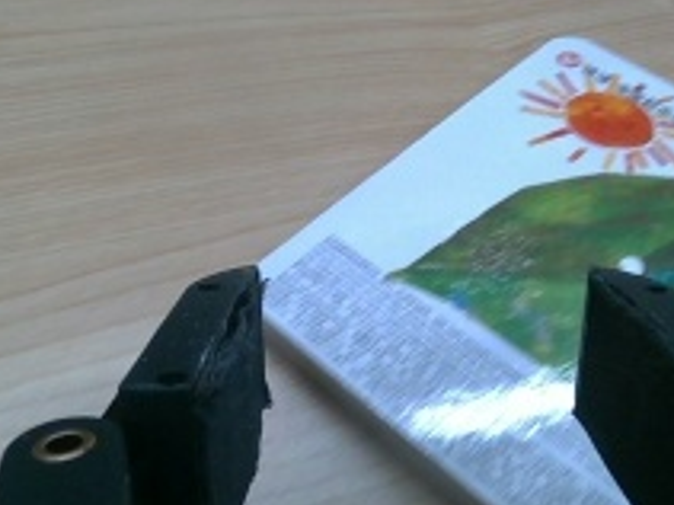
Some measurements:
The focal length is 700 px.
The surface at (78, 225) is how far from the camera (mm)? Return JSON.
=> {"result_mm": 169}
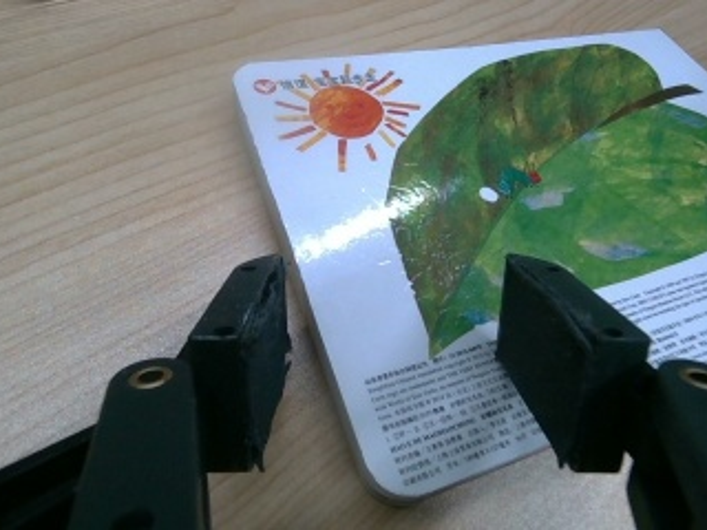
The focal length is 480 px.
The surface at (334, 489) is how far from the camera (mm)? Return JSON.
=> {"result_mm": 99}
